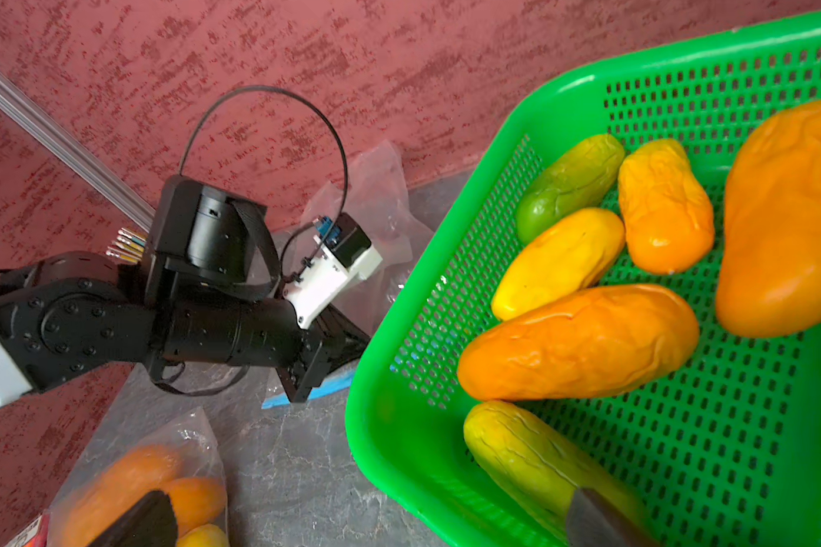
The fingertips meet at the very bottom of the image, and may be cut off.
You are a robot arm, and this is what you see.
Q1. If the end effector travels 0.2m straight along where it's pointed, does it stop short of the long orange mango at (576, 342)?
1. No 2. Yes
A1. 1. No

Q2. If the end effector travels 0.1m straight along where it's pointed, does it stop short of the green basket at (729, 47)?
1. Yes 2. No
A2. 1. Yes

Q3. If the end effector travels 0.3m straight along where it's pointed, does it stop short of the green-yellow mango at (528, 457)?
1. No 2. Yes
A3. 1. No

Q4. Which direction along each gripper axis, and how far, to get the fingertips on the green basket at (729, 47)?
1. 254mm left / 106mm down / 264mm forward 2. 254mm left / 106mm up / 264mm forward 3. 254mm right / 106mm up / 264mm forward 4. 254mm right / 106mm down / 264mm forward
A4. 3. 254mm right / 106mm up / 264mm forward

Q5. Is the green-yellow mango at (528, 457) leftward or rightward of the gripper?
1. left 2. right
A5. 2. right

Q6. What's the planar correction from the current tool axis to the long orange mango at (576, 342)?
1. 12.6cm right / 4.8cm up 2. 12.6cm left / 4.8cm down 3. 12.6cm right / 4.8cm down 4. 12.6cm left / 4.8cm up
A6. 3. 12.6cm right / 4.8cm down

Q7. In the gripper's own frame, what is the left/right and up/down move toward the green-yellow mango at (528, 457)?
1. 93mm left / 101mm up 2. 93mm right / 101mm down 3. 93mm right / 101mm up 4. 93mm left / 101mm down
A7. 2. 93mm right / 101mm down

